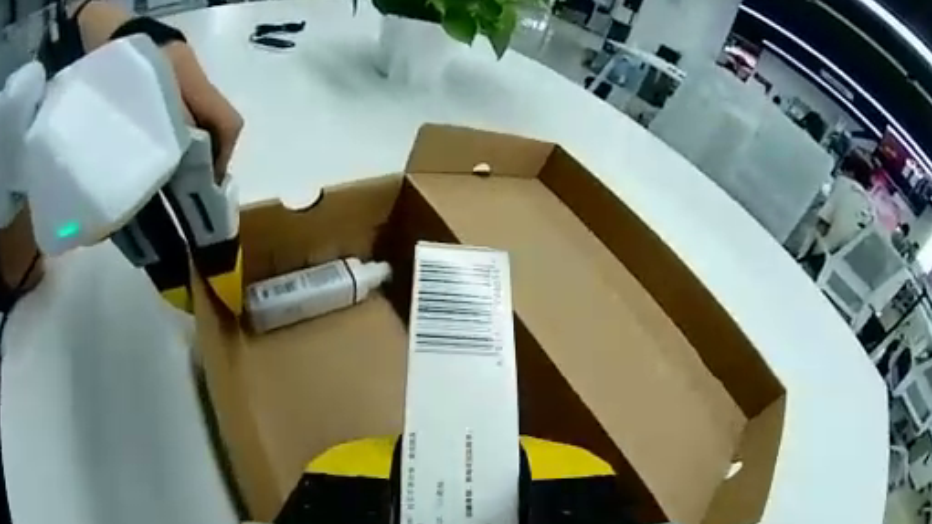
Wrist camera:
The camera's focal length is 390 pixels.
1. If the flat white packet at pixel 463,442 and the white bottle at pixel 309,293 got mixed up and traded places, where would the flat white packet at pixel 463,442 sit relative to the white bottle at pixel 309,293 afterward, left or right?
left
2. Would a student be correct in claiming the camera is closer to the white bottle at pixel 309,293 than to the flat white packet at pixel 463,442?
no
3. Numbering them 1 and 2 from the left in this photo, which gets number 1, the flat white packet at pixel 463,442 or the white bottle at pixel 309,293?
the white bottle
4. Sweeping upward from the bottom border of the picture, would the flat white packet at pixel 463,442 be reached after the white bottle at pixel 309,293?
no
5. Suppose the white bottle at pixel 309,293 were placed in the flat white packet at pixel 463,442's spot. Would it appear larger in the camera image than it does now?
yes
